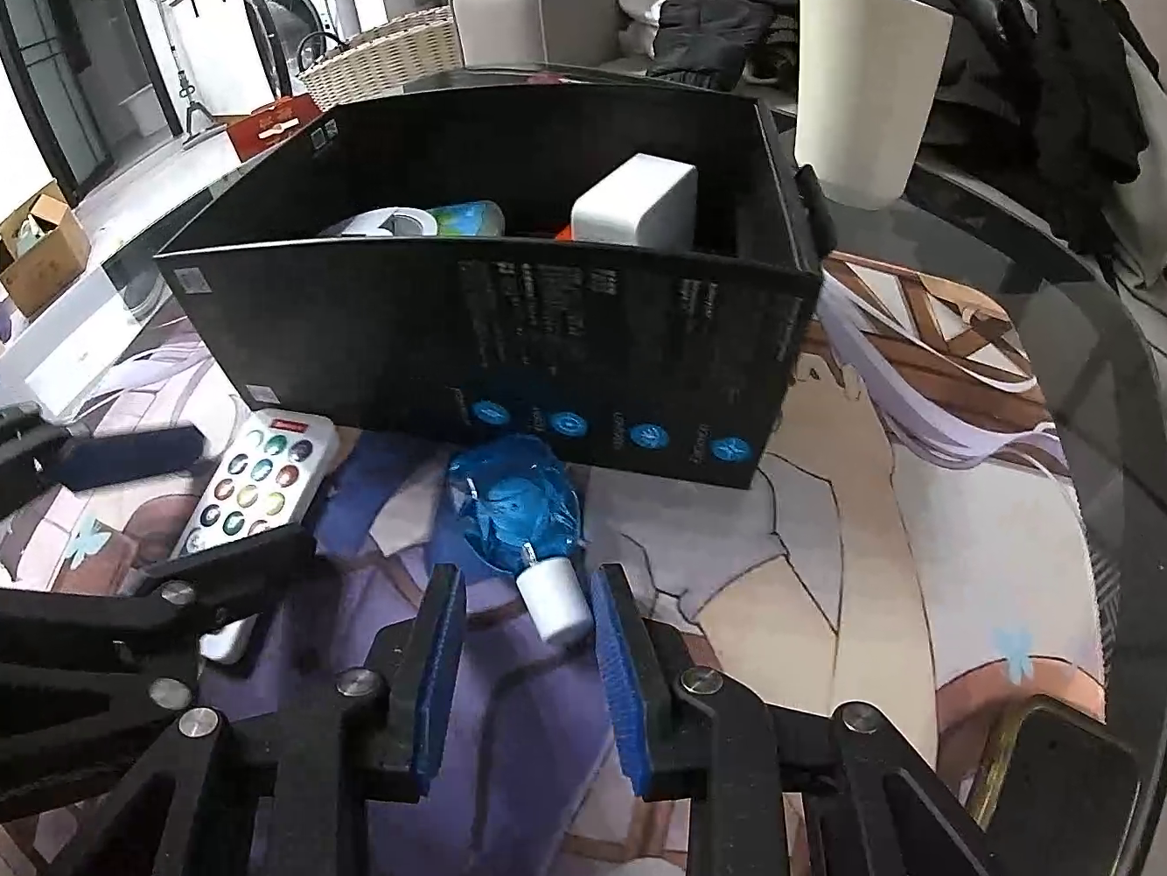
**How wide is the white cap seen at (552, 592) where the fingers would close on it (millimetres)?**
13 mm.

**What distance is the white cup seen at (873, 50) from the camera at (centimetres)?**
15.8 cm.

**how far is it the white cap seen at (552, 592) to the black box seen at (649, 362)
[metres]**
0.057 m.

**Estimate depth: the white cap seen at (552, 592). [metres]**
0.121 m.

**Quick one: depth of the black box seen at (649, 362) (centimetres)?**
11.8 cm.

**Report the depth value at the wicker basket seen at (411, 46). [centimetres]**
81.9 cm.

